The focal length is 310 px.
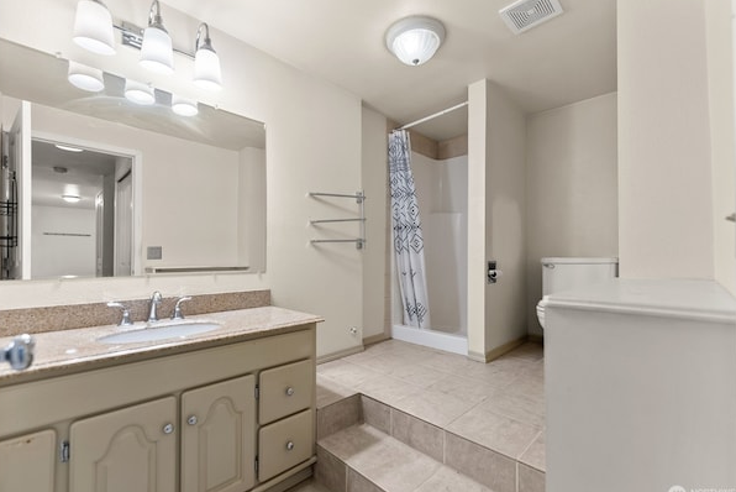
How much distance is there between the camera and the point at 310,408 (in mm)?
1528

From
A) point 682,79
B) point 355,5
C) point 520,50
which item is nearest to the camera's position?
point 682,79

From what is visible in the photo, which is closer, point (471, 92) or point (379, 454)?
point (379, 454)

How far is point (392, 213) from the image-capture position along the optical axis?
3027 millimetres

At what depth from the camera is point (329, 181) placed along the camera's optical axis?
2.37m

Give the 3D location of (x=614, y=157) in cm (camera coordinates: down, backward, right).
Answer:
(-72, -262, 202)

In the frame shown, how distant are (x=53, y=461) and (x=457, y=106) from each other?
9.69 feet

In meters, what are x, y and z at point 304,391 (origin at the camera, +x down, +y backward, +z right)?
(0.71, -1.50, -0.31)

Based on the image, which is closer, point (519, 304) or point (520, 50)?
point (520, 50)

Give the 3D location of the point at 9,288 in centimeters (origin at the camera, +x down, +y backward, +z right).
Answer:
(17, -120, -139)

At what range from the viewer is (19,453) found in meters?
0.85

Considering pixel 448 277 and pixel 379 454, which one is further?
pixel 448 277

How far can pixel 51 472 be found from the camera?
89 cm

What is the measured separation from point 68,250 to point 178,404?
2.82ft

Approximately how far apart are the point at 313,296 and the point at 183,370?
3.72ft

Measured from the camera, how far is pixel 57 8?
1331 millimetres

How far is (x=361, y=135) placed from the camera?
8.85ft

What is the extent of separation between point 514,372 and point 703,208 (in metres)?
1.54

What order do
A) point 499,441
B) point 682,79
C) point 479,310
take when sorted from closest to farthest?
1. point 682,79
2. point 499,441
3. point 479,310

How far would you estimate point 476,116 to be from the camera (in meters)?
2.47

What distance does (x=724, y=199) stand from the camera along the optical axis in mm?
860

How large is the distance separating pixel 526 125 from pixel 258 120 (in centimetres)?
249

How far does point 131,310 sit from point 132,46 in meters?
1.26
